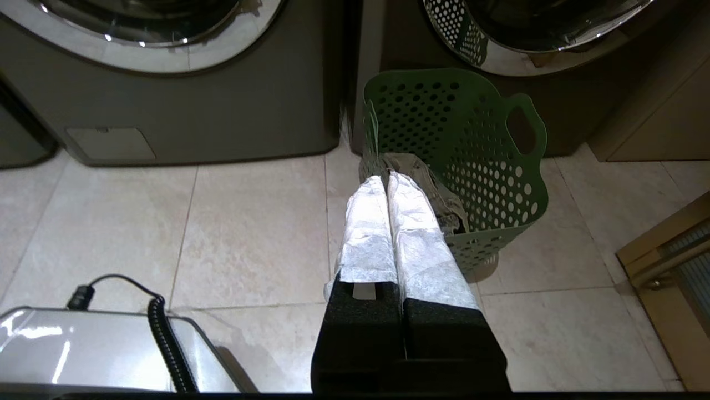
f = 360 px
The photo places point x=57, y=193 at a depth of 35.6 inches.
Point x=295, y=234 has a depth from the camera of 34.6 inches.
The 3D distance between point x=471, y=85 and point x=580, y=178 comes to 21.3 inches.
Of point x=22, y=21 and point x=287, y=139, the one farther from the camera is point x=287, y=139.
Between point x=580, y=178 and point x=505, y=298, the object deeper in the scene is point x=580, y=178.
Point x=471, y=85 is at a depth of 30.4 inches.
